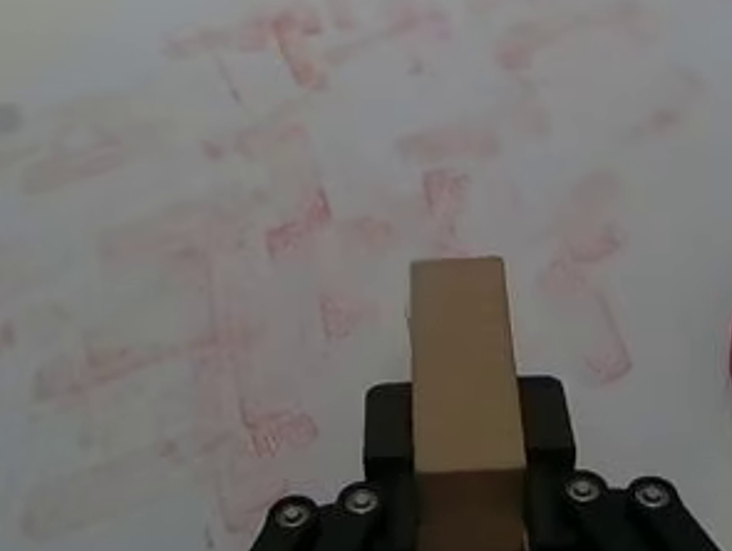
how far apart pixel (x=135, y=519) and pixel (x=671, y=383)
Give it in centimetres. 10.8
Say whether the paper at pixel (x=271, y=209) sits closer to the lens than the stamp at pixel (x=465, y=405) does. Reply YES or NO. NO
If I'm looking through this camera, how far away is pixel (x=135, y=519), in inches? 7.4
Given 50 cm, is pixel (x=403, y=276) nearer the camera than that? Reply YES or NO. YES
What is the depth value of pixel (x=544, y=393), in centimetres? 16.3
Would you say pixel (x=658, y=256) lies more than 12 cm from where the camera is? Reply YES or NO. YES
